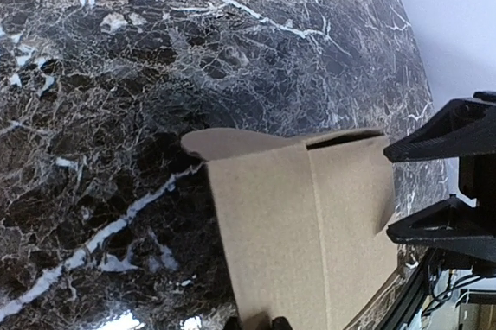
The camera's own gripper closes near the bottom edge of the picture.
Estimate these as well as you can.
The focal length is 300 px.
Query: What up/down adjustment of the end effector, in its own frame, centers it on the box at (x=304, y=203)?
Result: up by 1.2 inches
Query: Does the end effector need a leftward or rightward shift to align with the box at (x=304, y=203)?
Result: right
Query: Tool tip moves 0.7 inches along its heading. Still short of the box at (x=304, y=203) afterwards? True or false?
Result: true
